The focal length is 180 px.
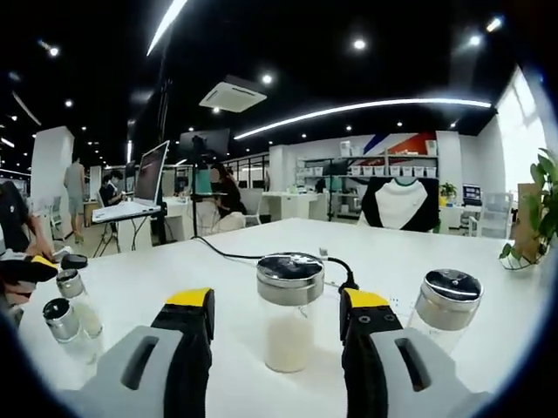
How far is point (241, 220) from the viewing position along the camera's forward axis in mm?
2108

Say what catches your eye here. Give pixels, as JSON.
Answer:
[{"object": "black cable", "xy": [238, 256]}]

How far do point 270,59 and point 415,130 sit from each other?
12.946ft

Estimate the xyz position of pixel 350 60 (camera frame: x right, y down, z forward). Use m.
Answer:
(1.144, -2.311, 1.987)

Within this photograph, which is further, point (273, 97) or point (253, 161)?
point (253, 161)

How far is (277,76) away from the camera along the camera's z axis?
260.3 cm

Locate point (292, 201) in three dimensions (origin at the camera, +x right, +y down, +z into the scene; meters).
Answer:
(0.285, -0.142, 3.420)

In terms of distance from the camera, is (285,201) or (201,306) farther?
(285,201)

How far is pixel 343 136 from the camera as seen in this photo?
16.320 feet

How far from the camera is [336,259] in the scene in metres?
0.293

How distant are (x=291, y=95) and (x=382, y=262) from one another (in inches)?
152.02

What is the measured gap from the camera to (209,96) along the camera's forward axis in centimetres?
253.8

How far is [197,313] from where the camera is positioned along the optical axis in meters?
0.071

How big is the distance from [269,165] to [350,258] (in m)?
5.426

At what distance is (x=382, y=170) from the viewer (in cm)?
409.6

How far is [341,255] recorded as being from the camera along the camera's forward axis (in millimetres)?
468

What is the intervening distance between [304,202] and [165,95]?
10.223 ft

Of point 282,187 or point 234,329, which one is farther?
point 282,187
